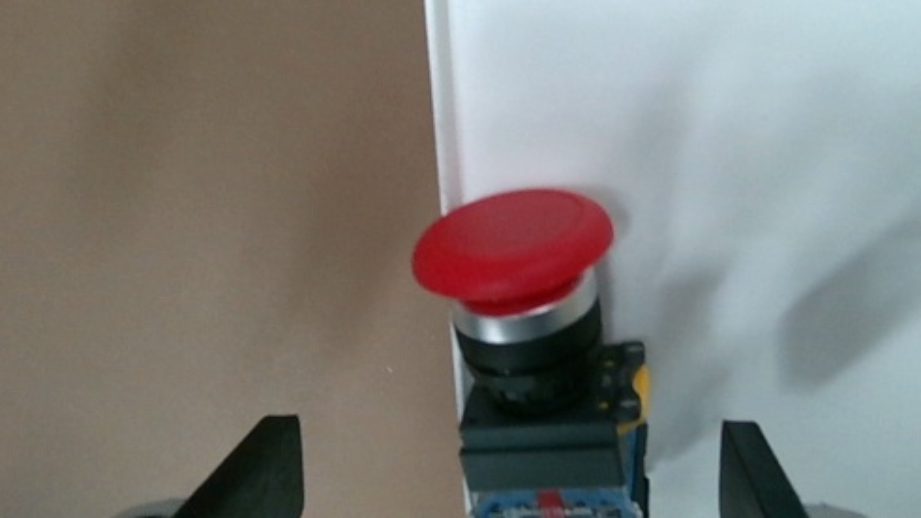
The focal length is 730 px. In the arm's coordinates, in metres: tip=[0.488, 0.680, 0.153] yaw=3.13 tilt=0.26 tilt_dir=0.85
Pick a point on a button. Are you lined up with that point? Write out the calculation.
Button: pixel (524, 359)
Going straight down, the gripper lands at: (517, 439)
Gap right in the picture ≈ 0.005 m
Gap up in the picture ≈ 0.026 m
Picture right, in the arm's axes = (cos(yaw), sin(yaw)) = (cos(3.13), sin(3.13)) = (-1.000, 0.012)
Picture up, in the arm's axes = (-sin(yaw), cos(yaw)) = (-0.012, -1.000)
Move = gap right × picture right + gap up × picture up = 0.005 × (-1.000, 0.012) + 0.026 × (-0.012, -1.000) = (-0.005, -0.026) m
New position = tip + move = (0.488, 0.680) + (-0.005, -0.026) = (0.483, 0.654) m
Distance to move = √((-0.005)² + (-0.026)²) = 0.026 m
Lined up (within 0.02 m)? 0.026 ≥ 0.02, so no
